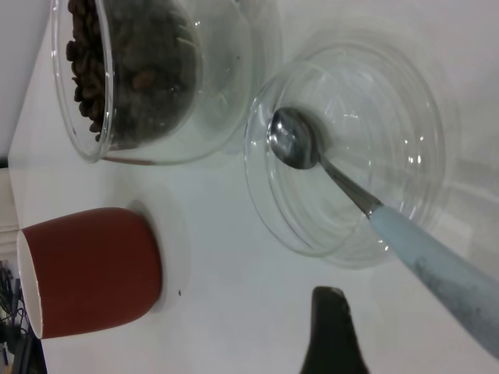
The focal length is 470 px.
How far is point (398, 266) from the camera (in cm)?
18.1
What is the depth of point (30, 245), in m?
0.322
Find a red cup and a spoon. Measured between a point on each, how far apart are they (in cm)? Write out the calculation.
Red cup: at (90, 264), depth ≈ 33.0 cm
Spoon: at (401, 235), depth ≈ 12.7 cm
Gap across the image ≈ 15.4 cm
Depth gap = 33.0 - 12.7 = 20.3 cm
Straight-line distance = √(gap across the image² + depth gap²) = √(15.4² + 20.3²) = 25.5 cm
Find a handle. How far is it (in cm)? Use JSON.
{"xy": [411, 247], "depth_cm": 12.3}
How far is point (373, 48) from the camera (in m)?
0.178
